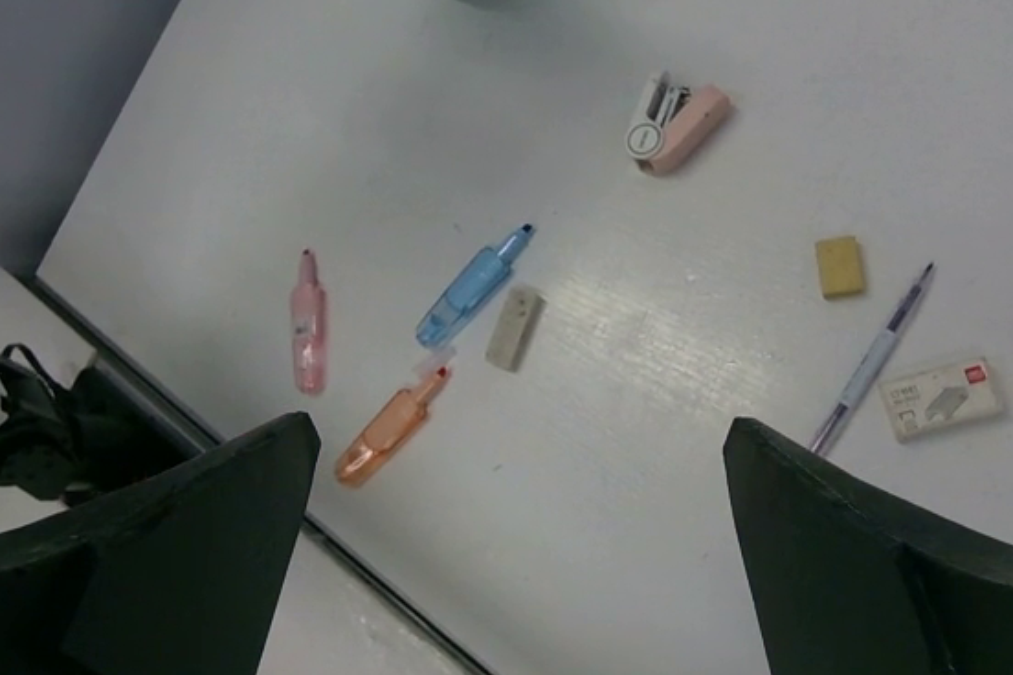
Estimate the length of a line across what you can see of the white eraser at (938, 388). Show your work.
True size ≈ 3.0 cm
Edge pixels: (933, 369), (949, 425)
Apparent size = √((949 - 933)² + (425 - 369)²) = 58 px
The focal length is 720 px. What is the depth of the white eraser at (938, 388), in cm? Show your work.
Depth = focal length × true size / apparent size = 720 × 3.0 / 58 = 37.2 cm
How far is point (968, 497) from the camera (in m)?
0.372
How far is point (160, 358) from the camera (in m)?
0.629
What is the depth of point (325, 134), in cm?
60.1
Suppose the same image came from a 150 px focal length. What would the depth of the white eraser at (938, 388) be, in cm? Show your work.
Depth = focal length × true size / apparent size = 150 × 3.0 / 58 = 7.8 cm
